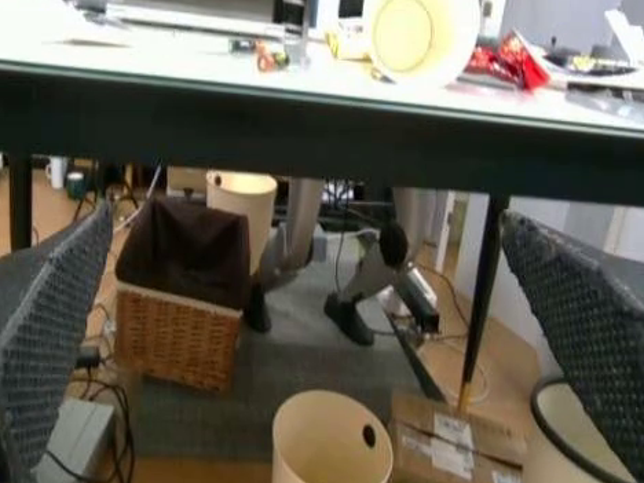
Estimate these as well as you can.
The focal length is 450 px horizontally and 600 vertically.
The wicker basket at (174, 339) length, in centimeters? End to end, the wicker basket at (174, 339) spans about 29 centimeters.
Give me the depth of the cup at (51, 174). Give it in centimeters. The distance between the lens and the cup at (51, 174) is 248 centimeters.
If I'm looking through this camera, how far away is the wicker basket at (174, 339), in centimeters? The depth of the wicker basket at (174, 339) is 108 centimeters.
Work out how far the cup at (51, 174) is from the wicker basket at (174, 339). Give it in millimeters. The 3D distance between the cup at (51, 174) and the wicker basket at (174, 339) comes to 1728 millimeters.
